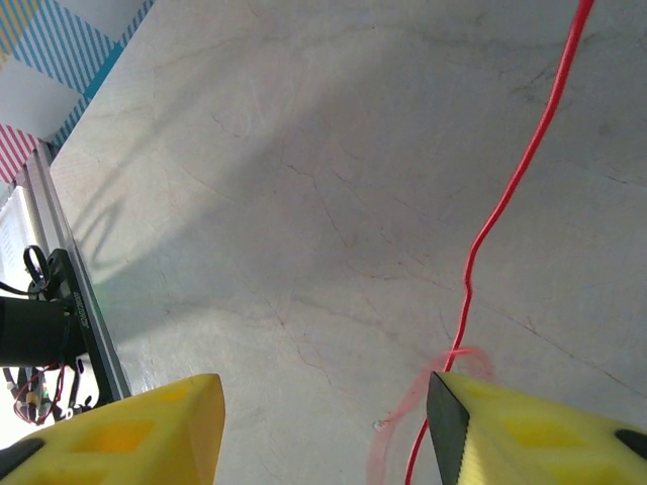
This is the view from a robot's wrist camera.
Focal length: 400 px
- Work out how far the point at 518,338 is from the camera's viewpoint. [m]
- 0.189 m, roughly.
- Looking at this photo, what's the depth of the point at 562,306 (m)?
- The point at 562,306 sits about 0.183 m away.
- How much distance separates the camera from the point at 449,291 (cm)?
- 21.2 cm or so.
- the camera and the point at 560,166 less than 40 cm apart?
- yes
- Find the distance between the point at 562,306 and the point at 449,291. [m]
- Approximately 0.052 m.
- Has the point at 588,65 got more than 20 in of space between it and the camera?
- no
